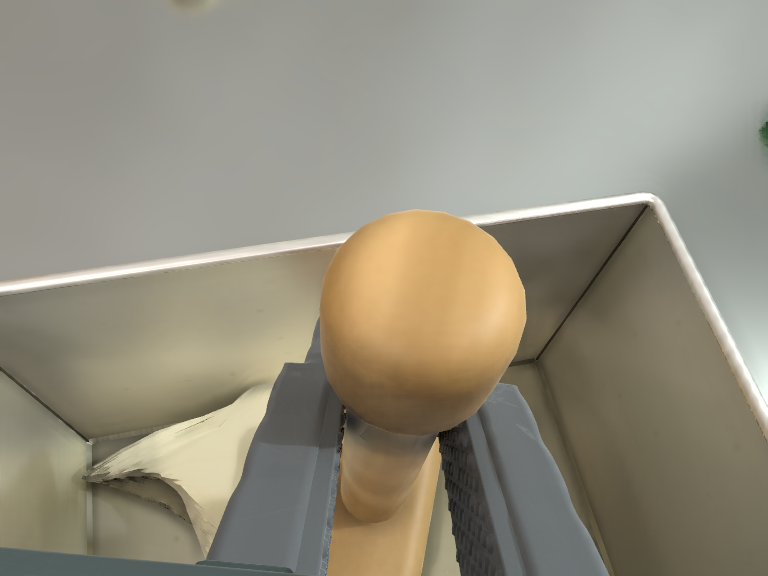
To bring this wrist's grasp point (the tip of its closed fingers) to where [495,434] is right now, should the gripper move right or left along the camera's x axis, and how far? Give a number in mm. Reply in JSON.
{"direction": "right", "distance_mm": 20}

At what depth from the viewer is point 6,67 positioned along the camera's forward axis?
0.457 m

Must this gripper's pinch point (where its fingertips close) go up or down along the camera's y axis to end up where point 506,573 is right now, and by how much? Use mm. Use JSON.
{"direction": "down", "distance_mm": 21}

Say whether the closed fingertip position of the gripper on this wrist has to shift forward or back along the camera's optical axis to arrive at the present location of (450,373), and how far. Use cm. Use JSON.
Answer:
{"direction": "back", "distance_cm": 10.1}

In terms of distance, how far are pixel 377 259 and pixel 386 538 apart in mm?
167

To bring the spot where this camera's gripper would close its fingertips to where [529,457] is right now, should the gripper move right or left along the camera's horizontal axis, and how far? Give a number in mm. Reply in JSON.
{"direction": "right", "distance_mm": 25}

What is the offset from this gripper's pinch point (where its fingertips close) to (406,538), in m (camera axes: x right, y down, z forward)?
(0.006, 0.075, 0.040)

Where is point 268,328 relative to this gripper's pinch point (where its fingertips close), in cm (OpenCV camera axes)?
(-5.2, -0.3, 6.9)

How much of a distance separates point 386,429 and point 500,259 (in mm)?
40

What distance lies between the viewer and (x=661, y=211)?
9.85 inches

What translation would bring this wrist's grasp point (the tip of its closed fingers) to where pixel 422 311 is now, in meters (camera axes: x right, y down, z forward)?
(0.003, -0.017, -0.099)

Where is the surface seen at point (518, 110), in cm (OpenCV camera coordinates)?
(9.8, -13.0, 47.5)

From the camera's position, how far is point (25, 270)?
0.383m

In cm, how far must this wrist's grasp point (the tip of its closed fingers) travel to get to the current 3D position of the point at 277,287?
6.5

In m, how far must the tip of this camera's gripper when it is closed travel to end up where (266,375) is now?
0.126

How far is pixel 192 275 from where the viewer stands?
232 mm

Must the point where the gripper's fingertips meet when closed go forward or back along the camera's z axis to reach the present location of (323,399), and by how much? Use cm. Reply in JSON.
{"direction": "back", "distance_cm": 6.6}

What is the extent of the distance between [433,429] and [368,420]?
0.013 metres

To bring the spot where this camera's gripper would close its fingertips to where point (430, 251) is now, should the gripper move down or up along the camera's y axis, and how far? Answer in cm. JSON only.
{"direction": "up", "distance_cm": 2.7}

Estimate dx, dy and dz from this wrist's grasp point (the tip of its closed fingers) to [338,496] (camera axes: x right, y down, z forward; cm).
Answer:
(-2.1, 6.1, 4.5)
